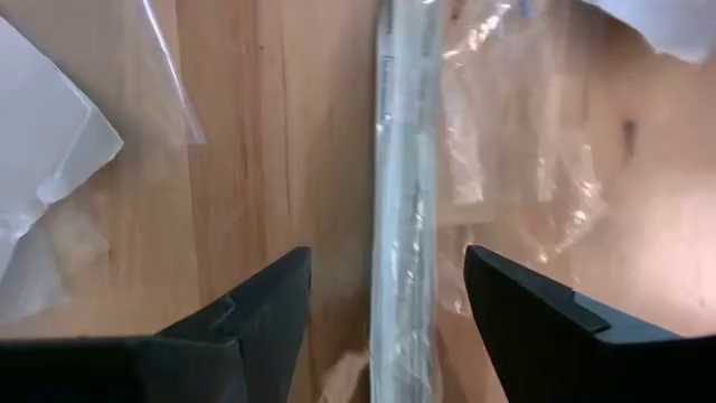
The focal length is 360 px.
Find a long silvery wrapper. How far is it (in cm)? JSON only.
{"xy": [403, 168], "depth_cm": 15.2}
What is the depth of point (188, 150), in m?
0.14
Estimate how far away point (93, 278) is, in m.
0.14
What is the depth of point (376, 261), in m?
0.16
